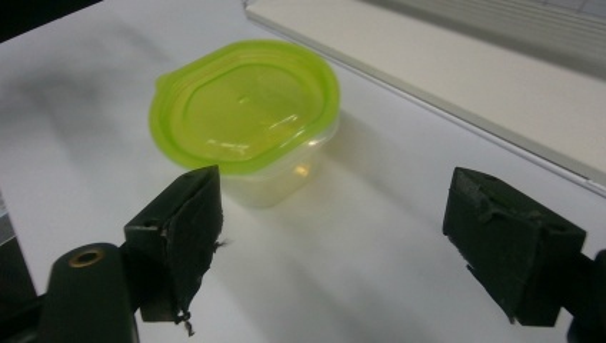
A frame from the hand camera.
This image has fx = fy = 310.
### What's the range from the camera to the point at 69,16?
roughly 40 centimetres

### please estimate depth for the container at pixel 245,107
roughly 18 centimetres

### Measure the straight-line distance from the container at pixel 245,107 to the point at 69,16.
roughly 39 centimetres

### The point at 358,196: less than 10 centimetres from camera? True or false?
false

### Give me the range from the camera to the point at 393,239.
roughly 18 centimetres

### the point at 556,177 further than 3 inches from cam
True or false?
true

